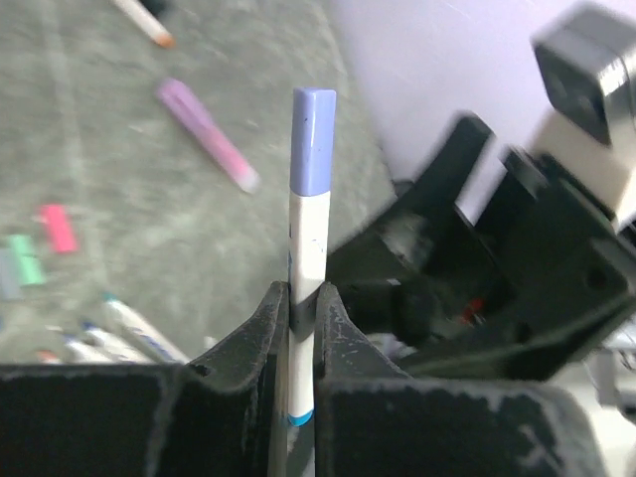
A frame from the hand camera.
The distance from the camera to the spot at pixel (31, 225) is 26.1 centimetres.
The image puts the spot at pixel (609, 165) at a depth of 16.8 centimetres.
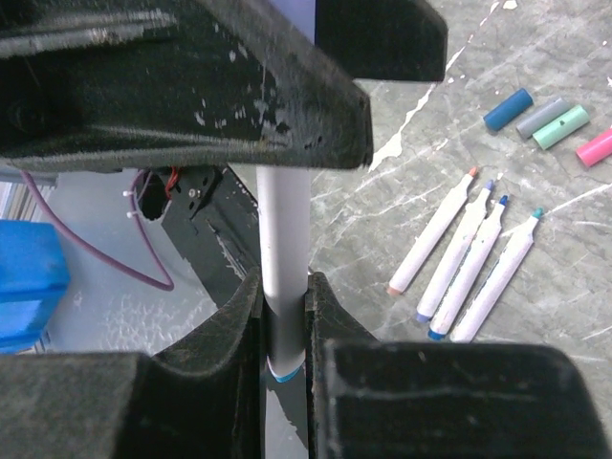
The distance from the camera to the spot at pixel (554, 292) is 25.9 centimetres.
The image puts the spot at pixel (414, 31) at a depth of 10.1 centimetres.
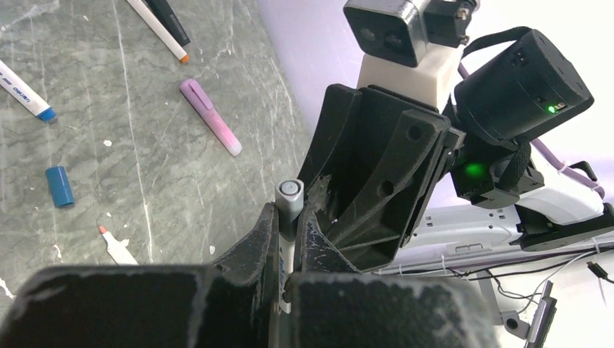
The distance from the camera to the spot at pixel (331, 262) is 8.2 centimetres.
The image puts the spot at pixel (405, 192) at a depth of 18.4 centimetres.
